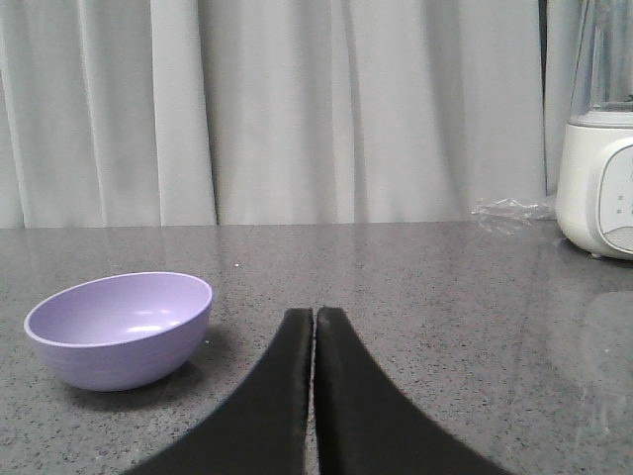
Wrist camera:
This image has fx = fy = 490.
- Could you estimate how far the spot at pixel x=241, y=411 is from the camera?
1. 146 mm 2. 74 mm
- 2.
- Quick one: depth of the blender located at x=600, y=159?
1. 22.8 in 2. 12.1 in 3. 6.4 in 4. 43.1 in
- 1.
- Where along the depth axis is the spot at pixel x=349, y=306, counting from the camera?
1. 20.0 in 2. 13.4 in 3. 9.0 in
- 1.
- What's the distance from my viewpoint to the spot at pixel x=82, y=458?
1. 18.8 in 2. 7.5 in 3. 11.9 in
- 3.
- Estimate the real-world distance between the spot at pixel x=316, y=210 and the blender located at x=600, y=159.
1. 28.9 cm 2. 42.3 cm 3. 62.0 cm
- 2.
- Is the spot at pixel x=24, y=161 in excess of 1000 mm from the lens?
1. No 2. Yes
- 1.
